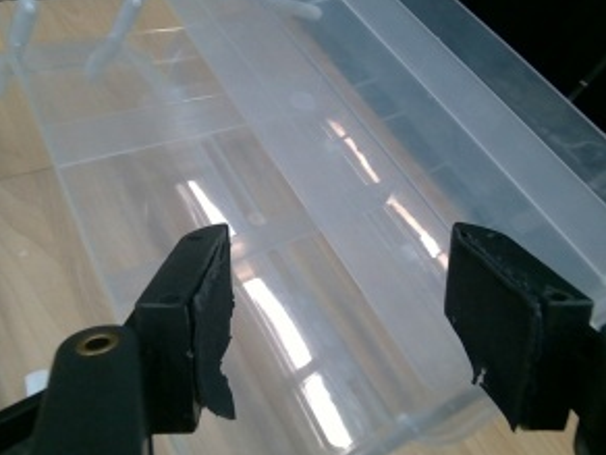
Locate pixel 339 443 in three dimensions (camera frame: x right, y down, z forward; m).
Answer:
(0.024, 0.140, 0.293)

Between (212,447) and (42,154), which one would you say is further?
(42,154)

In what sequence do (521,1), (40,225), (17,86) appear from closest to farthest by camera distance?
(40,225) < (17,86) < (521,1)

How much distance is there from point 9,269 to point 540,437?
15.76 inches

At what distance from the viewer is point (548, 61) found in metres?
1.859

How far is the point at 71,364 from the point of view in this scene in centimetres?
6.3

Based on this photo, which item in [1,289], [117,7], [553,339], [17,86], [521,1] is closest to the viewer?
[553,339]

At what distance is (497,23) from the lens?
5.288 ft

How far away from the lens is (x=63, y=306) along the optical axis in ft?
0.989

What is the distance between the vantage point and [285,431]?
291 mm

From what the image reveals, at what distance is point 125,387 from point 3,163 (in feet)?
1.200

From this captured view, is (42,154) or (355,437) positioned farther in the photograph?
(42,154)

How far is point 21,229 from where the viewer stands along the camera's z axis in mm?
324

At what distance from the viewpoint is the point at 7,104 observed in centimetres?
38.1

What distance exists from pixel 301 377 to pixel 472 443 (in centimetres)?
13.1

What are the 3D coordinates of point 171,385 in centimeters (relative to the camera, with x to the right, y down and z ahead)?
(-2.2, 2.6, 7.4)

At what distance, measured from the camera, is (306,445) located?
28.8 cm

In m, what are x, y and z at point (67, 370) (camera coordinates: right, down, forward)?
(-0.033, 0.020, 0.062)

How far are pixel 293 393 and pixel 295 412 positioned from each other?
1.2cm

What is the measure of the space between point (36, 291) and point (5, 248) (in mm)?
42

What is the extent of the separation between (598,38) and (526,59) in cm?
29.1

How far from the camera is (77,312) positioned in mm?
301
